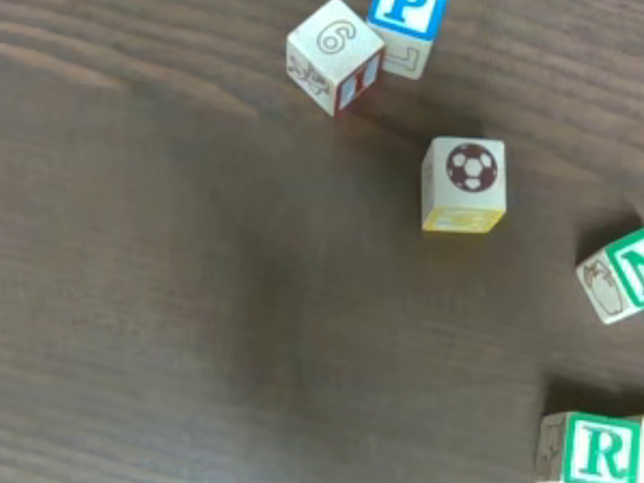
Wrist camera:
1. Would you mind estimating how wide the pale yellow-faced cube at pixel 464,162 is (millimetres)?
33 mm.
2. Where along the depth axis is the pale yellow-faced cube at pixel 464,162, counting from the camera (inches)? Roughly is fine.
11 in.
